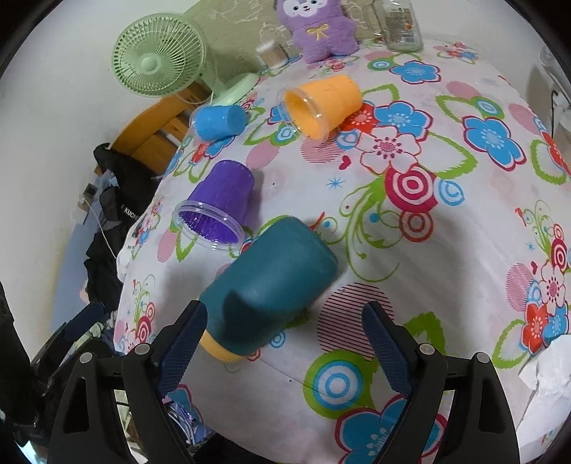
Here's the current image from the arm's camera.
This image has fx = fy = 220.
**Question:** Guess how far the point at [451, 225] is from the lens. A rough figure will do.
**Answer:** Close to 5 in.

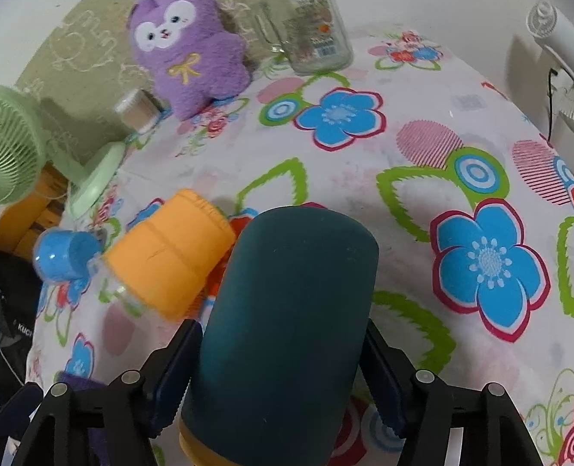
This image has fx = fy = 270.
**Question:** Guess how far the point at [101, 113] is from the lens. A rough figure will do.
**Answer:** Close to 15 in.

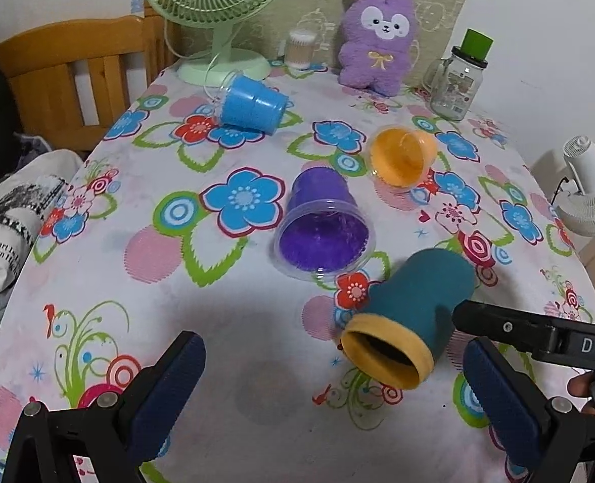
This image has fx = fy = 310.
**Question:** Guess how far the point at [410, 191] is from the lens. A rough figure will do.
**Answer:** Close to 14 in.

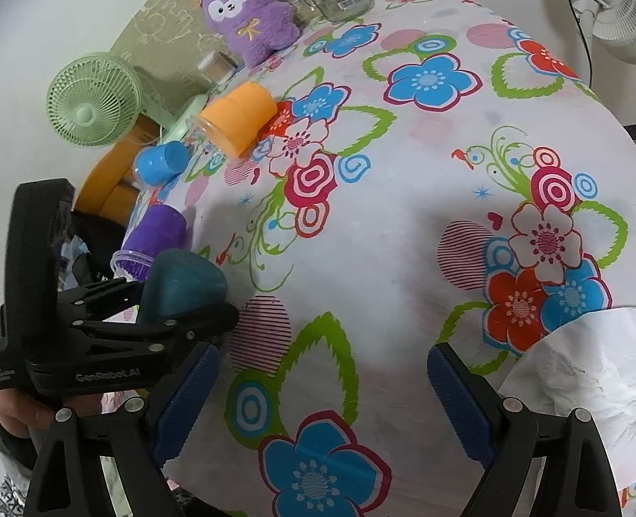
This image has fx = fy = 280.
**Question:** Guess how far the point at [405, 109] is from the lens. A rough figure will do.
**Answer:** Close to 7 in.

